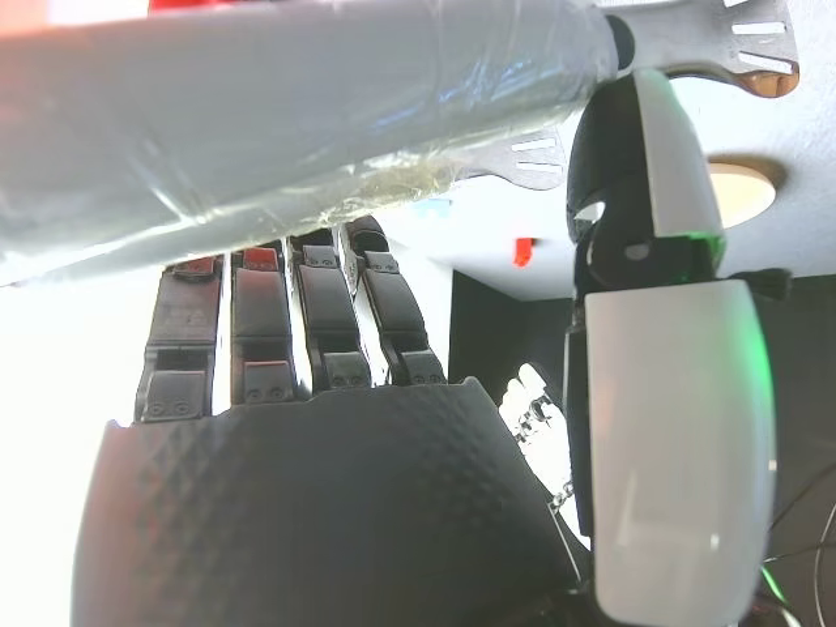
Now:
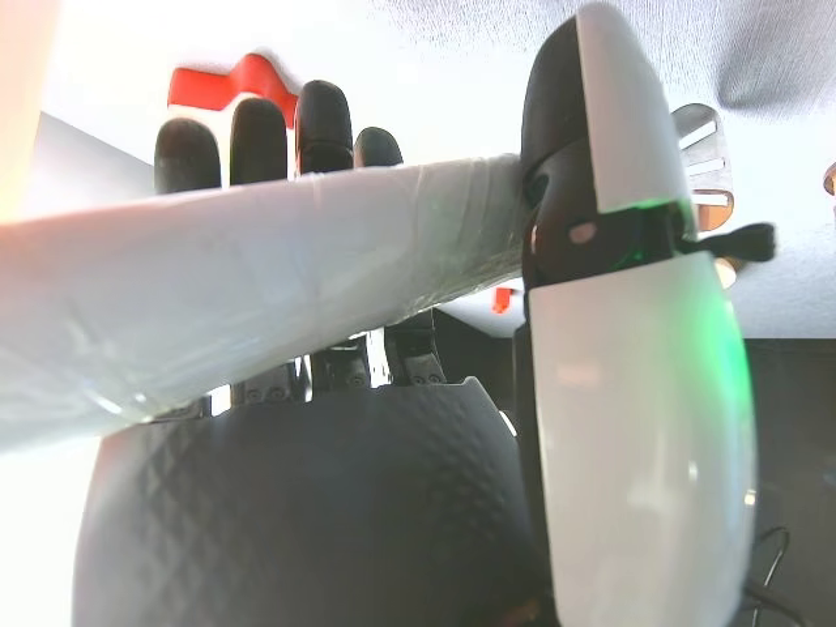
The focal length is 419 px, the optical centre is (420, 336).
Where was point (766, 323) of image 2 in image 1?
[811, 256]
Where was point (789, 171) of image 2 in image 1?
[828, 47]
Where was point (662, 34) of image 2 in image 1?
out of view
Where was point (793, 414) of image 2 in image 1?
out of view
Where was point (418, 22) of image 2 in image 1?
out of view
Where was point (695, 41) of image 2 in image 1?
out of view
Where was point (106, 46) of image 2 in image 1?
out of view
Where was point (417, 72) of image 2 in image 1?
out of view
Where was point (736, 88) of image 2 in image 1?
out of view
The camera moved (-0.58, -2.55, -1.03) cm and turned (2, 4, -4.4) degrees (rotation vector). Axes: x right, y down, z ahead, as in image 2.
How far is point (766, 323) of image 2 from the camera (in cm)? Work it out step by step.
In image 1: (811, 256)
Lens distortion: too large to triangulate
Depth: about 48.9 cm
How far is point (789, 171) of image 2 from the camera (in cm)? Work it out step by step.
In image 1: (828, 47)
Lens distortion: too large to triangulate
Depth: about 18.9 cm
